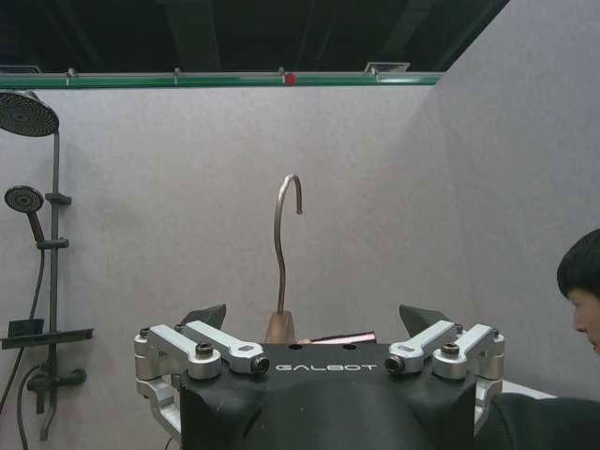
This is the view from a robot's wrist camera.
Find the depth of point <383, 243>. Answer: 174cm
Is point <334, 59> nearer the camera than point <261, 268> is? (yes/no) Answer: No
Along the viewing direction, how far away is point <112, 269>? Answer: 154cm
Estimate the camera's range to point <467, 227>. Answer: 176cm
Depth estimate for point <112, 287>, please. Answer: 153cm
